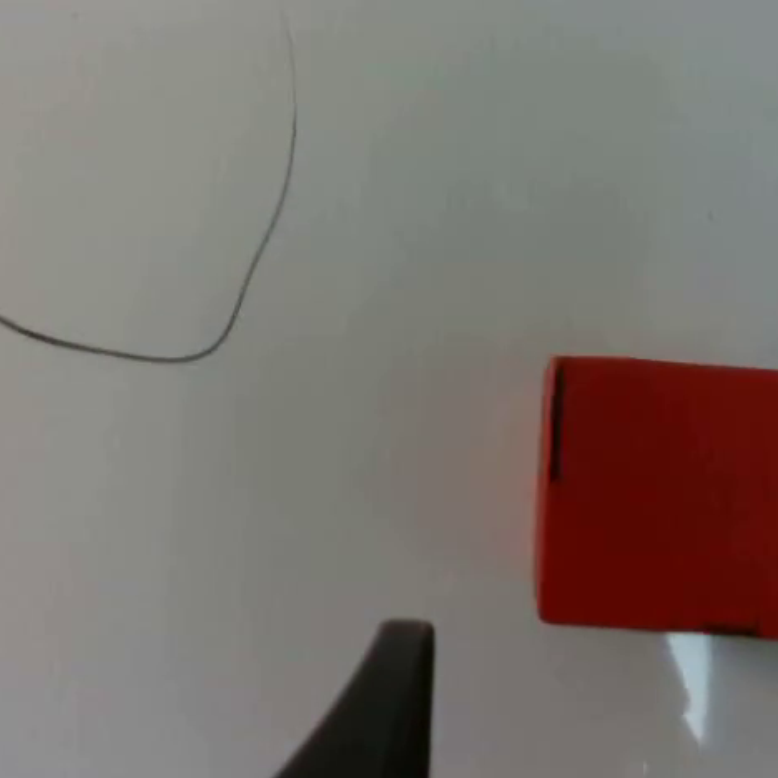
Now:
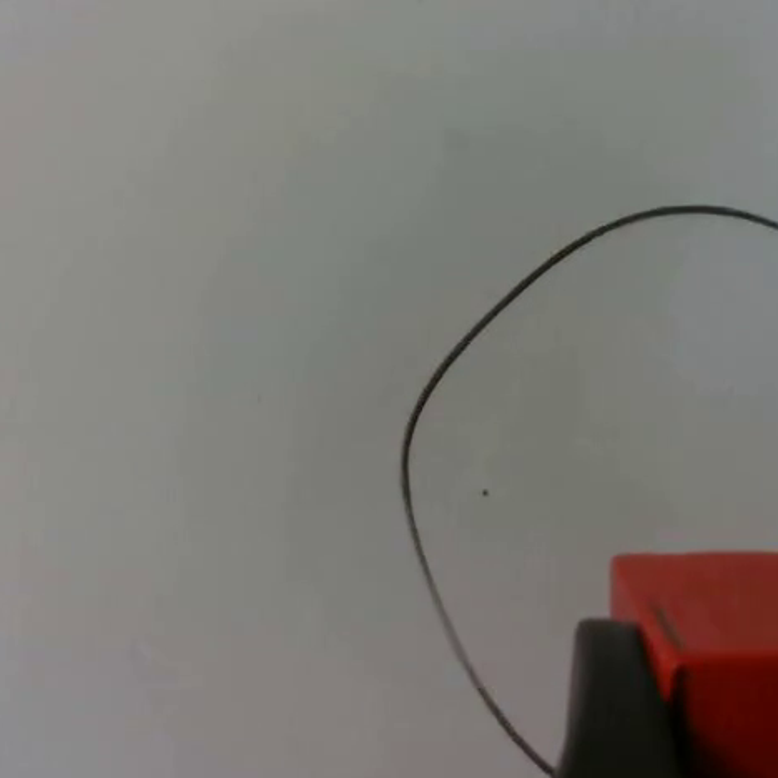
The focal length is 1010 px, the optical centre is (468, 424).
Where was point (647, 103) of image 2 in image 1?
out of view
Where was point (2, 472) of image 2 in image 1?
out of view
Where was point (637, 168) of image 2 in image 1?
out of view
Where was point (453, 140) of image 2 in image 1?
out of view
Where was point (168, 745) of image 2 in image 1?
out of view
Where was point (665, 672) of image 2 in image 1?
on the gripper
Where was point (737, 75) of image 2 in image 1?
out of view
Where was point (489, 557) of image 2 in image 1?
out of view
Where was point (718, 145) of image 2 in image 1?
out of view
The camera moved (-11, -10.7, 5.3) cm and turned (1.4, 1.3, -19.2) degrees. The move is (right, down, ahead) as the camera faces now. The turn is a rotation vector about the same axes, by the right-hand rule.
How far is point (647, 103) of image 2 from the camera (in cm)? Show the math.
In image 1: out of view, so can't triangulate
Estimated depth: about 20.7 cm
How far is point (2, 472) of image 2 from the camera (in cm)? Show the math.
In image 1: out of view, so can't triangulate
Estimated depth: about 20.4 cm
